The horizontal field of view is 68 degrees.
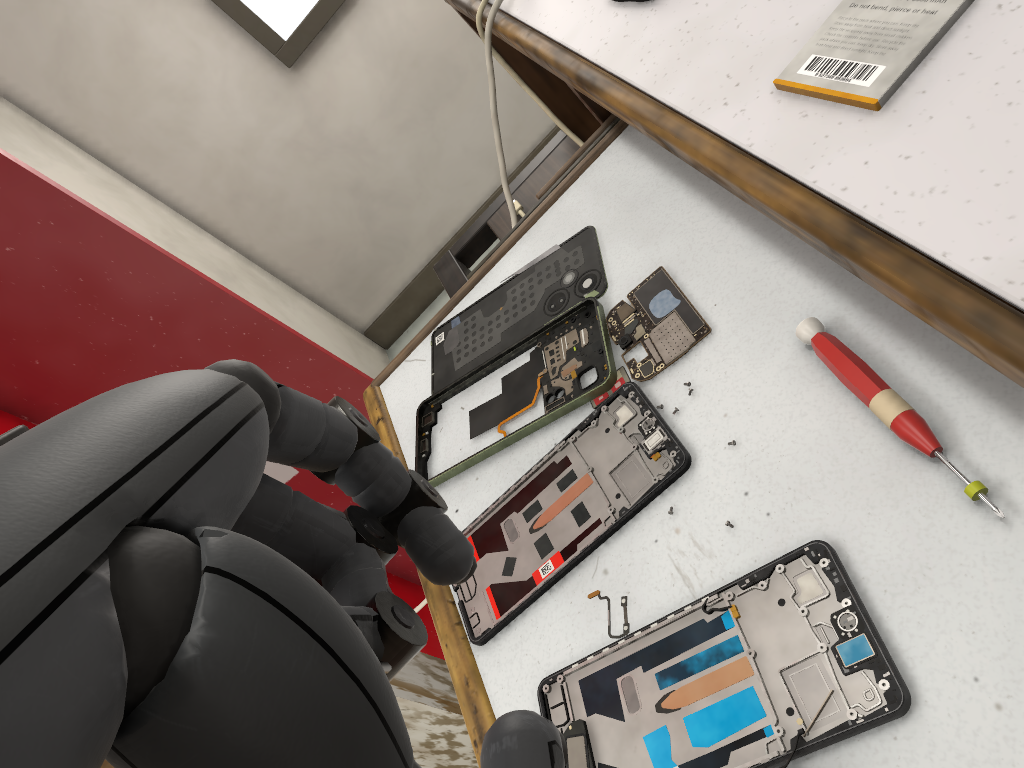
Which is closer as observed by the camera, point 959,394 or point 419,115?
point 959,394

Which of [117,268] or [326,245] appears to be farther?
[326,245]

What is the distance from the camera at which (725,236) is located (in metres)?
0.455

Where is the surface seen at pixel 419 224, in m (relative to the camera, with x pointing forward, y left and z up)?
(2.038, 0.247, 0.426)

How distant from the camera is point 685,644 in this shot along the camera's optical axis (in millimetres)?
347

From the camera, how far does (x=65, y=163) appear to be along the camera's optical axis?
1562 mm

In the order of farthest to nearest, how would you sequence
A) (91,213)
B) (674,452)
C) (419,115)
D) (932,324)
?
(419,115)
(91,213)
(674,452)
(932,324)

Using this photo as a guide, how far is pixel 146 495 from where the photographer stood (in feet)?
0.262

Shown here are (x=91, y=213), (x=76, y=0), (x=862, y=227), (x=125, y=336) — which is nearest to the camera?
(x=862, y=227)

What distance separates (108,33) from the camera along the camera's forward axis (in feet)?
5.154

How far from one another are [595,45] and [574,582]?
35.9cm

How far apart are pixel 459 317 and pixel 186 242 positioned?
134.4cm

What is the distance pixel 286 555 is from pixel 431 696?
1.102 meters

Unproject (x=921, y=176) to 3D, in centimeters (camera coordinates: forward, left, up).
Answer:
(30.1, -16.2, 8.2)

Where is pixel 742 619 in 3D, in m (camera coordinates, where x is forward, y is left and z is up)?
(0.335, -0.101, -0.103)

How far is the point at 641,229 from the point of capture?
51.0cm

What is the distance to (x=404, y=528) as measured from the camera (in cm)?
15.6

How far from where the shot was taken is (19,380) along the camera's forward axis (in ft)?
2.998

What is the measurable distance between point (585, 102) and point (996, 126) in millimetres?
345

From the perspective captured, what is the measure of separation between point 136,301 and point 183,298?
0.052 m

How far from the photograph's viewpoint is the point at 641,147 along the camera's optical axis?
55.3cm

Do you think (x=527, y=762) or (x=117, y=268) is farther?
(x=117, y=268)

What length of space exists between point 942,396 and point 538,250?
12.55 inches
